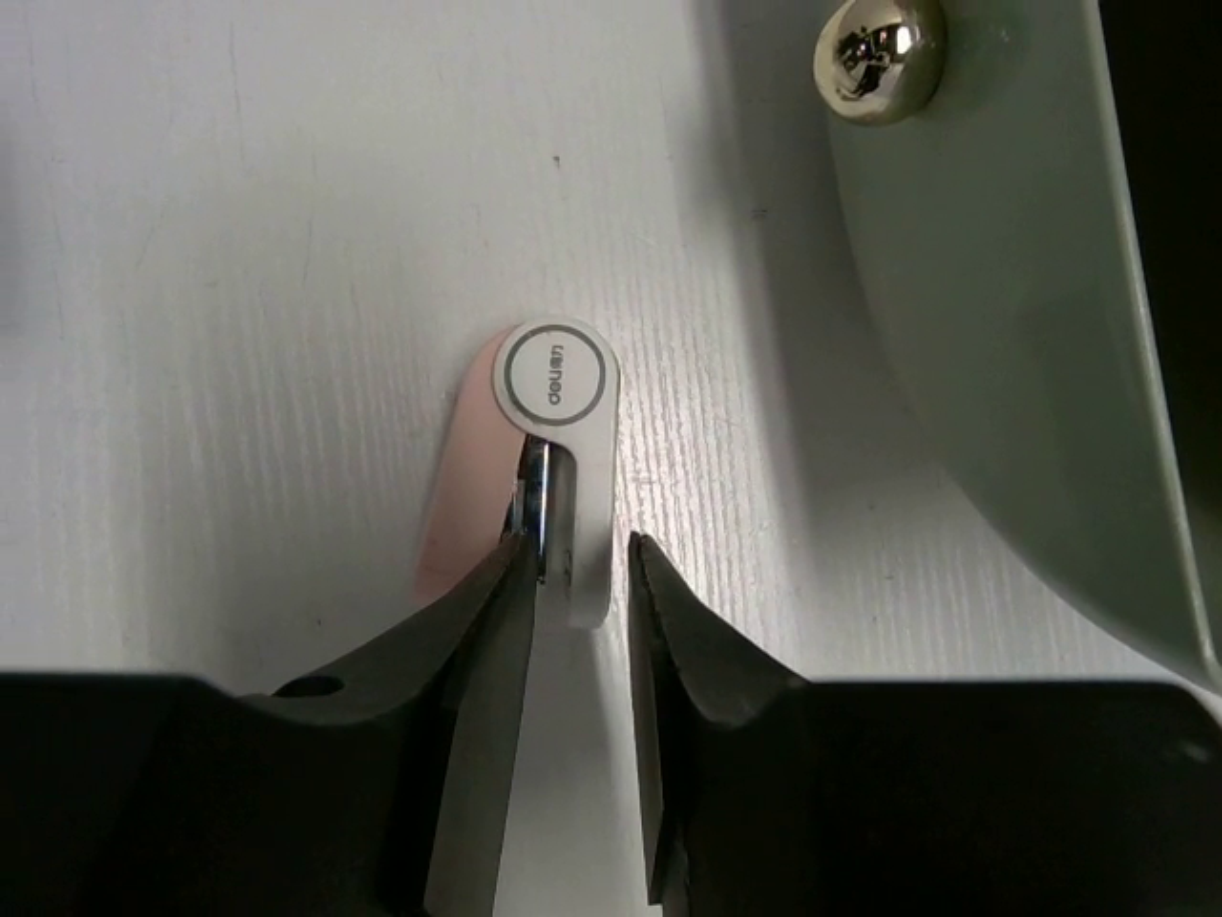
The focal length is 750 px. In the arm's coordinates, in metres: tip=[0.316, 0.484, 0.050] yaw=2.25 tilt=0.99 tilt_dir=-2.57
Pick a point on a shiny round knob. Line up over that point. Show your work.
Shiny round knob: at (881, 52)
Where the gripper would land: (571, 552)
Error right in the image ≈ 0.047 m
Error up in the image ≈ 0.087 m
Image right, in the arm's axes = (cos(yaw), sin(yaw)) = (cos(2.25), sin(2.25)) = (-0.628, 0.778)
Image up, in the arm's axes = (-sin(yaw), cos(yaw)) = (-0.778, -0.628)
Move = error right × image right + error up × image up = 0.047 × (-0.628, 0.778) + 0.087 × (-0.778, -0.628) = (-0.097, -0.018) m
Goal = tip + move = (0.316, 0.484) + (-0.097, -0.018) = (0.219, 0.466) m
Distance to move = √((-0.097)² + (-0.018)²) = 0.099 m
Already lined up (within 0.02 m)? 0.099 ≥ 0.02, so no
